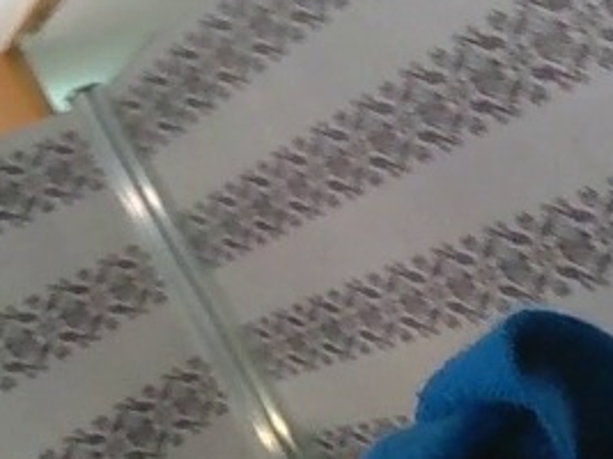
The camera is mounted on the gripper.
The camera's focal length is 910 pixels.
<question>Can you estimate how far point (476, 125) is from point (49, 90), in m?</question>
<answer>3.359</answer>
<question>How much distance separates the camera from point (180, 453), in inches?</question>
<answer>36.4</answer>
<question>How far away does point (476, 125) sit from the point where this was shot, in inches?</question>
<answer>25.6</answer>
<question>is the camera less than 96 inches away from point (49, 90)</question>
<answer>No</answer>
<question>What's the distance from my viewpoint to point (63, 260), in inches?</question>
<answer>35.8</answer>
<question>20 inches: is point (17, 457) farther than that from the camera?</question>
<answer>Yes</answer>
